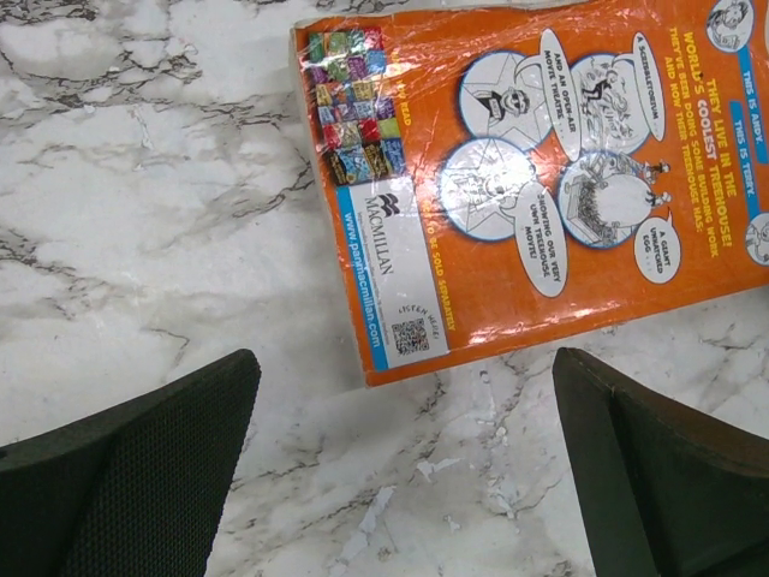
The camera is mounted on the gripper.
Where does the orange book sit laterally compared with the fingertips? Right by 5.4 cm.
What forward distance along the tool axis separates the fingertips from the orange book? Around 8.7 cm.
